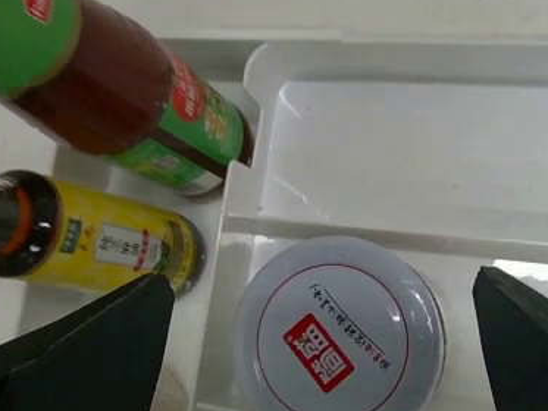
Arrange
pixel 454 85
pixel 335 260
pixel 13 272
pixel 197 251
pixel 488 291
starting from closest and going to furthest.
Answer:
pixel 488 291 → pixel 335 260 → pixel 13 272 → pixel 454 85 → pixel 197 251

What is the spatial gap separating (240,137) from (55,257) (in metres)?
0.106

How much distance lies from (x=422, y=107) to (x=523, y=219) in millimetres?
70

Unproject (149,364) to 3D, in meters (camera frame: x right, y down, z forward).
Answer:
(-0.028, 0.036, 0.135)

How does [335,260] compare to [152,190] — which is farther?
[152,190]

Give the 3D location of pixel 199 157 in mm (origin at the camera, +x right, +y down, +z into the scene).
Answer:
(-31, -20, 251)

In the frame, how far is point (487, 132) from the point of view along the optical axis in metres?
0.253

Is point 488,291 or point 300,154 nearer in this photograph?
point 488,291

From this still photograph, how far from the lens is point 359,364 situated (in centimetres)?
15.8

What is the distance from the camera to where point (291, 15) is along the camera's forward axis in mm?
305

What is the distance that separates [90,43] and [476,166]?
0.541 ft

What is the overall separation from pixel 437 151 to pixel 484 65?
43 mm

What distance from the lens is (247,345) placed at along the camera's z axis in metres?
0.171

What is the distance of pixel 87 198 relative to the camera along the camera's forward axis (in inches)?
8.51

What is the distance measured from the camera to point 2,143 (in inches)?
13.98

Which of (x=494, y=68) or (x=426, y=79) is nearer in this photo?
(x=494, y=68)

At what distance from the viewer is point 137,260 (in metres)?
0.239

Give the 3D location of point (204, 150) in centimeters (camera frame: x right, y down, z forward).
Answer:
(-2.9, -2.3, 25.0)

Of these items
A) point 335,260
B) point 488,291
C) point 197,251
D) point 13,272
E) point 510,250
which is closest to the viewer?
point 488,291

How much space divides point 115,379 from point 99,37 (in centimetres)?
11.4

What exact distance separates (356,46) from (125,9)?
0.526ft

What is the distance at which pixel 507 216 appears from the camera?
9.53 inches

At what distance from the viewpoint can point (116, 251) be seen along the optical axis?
226mm
